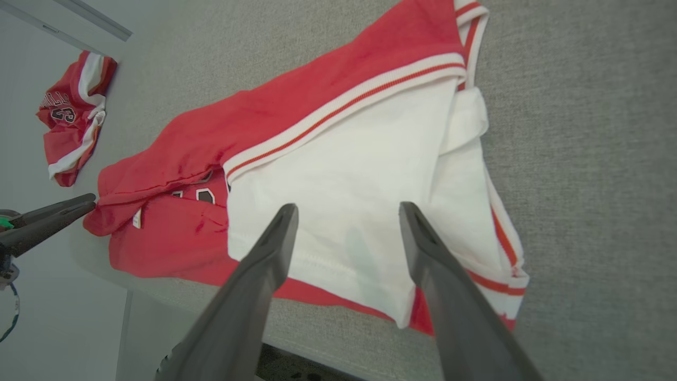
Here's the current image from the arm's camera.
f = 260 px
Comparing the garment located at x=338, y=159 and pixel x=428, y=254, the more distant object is the garment located at x=338, y=159.
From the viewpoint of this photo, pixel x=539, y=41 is 5 inches away.
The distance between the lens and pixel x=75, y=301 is 29 inches.
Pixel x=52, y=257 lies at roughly 28 inches from the camera.
